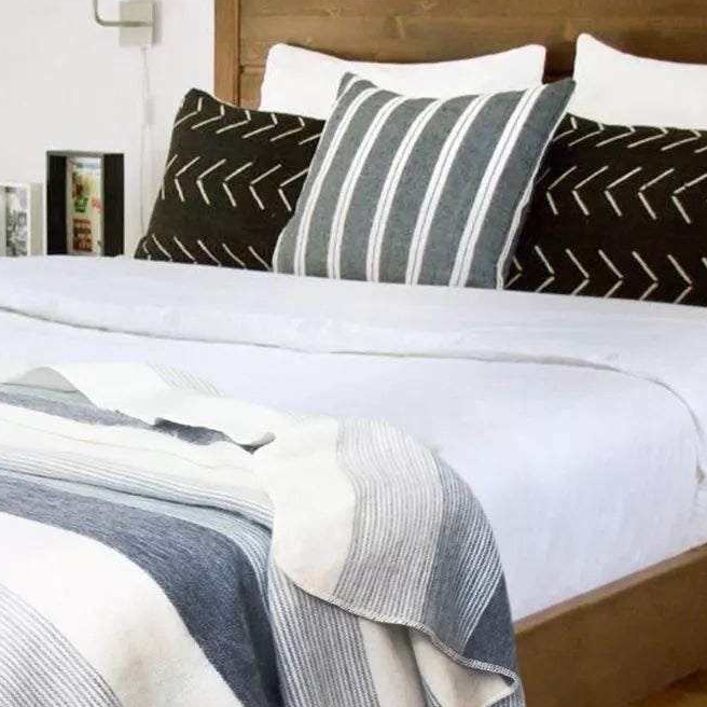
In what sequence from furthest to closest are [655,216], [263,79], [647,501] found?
[263,79] > [655,216] > [647,501]

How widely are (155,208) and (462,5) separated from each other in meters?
0.75

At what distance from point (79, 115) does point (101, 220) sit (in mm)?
423

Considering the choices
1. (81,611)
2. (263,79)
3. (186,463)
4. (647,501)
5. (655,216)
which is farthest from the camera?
(263,79)

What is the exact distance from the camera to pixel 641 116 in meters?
3.47

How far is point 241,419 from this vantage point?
208 cm

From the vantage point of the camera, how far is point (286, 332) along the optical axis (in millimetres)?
2799

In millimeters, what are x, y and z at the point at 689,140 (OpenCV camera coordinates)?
(561, -358, 3263)

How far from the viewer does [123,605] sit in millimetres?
1686

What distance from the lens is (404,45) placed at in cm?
392

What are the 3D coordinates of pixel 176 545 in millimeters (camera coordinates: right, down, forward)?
(-164, 178, 1787)

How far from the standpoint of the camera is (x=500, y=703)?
2.02 m

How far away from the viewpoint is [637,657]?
2.42 metres

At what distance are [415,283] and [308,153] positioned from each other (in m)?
0.51

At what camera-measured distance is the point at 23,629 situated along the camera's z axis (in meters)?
1.63

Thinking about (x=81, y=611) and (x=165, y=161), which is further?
(x=165, y=161)

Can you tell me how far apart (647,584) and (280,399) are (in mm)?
504

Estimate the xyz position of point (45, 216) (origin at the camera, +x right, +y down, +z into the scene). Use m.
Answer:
(-0.71, -0.32, 4.43)

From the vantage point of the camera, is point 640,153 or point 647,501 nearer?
point 647,501

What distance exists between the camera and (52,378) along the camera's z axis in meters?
2.39

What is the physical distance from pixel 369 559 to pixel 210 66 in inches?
105

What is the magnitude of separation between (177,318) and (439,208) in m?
0.61

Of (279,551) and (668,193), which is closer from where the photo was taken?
(279,551)
